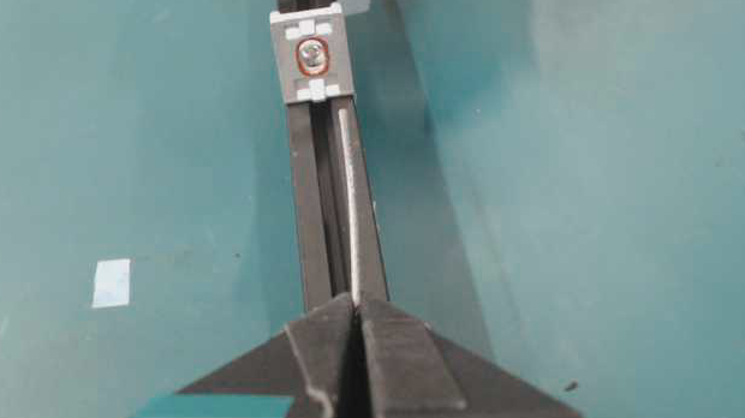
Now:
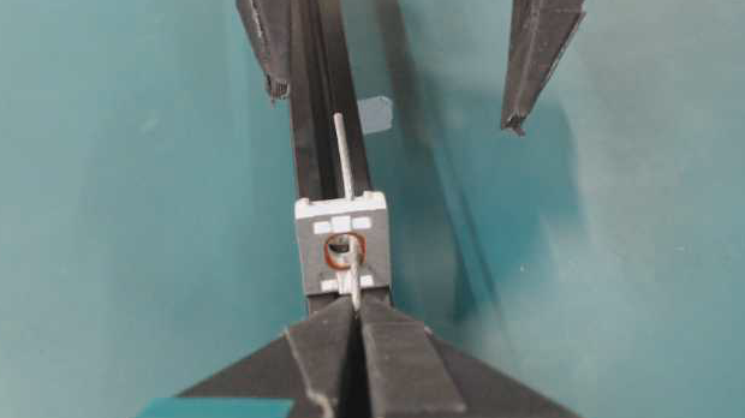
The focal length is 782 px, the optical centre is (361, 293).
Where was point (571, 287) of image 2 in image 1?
[520, 122]
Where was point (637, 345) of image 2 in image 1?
[575, 163]
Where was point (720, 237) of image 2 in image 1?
[652, 80]
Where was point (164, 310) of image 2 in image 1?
[176, 150]
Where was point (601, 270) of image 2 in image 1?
[547, 109]
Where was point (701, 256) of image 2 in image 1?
[634, 95]
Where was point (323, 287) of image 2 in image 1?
[299, 95]
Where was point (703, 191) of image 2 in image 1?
[640, 46]
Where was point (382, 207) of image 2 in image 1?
[339, 11]
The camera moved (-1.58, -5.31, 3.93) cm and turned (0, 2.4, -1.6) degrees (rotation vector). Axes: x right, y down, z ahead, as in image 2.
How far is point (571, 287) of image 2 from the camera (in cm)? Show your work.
Same point in image 1: (520, 122)
Lens distortion: small
Corrected for the turn = (520, 122) rotated by (0, -2.4, 1.6) degrees = (491, 127)
Shift in y = 127 - 287 = -160 px
Pixels from centre = 127 - 293 = -166 px
Depth = (focal length * move down - pixels from centre * move ahead) / shift = (782 * (-5.31) - (-166) * 3.93) / (-160) = (-4152.42 - (-652.38)) / (-160) = -3500.04 / (-160) = 21.9 cm
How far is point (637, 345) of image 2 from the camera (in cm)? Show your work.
Same point in image 1: (575, 163)
Lens distortion: small
Corrected for the turn = (575, 163) rotated by (0, -2.4, 1.6) degrees = (544, 170)
Shift in y = 170 - 345 = -175 px
Pixels from centre = 170 - 293 = -123 px
Depth = (focal length * move down - pixels from centre * move ahead) / shift = (782 * (-5.31) - (-123) * 3.93) / (-175) = (-4152.42 - (-483.39)) / (-175) = -3669.03 / (-175) = 21.0 cm
